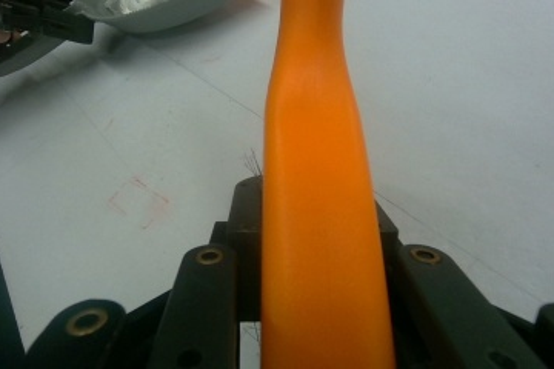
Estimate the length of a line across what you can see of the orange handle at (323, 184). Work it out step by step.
Physical size ≈ 2.5 cm
Opposite edges: (265, 184), (370, 184)
Size in pixels = 370 − 265 = 105 px
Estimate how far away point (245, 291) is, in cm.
7.8
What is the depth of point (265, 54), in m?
0.274
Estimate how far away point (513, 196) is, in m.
0.163
